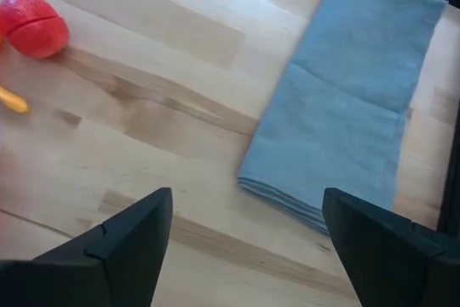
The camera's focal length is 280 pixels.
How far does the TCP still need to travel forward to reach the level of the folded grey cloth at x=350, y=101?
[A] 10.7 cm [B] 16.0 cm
B
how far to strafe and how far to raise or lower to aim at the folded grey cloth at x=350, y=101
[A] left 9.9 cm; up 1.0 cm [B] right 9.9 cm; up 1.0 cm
B
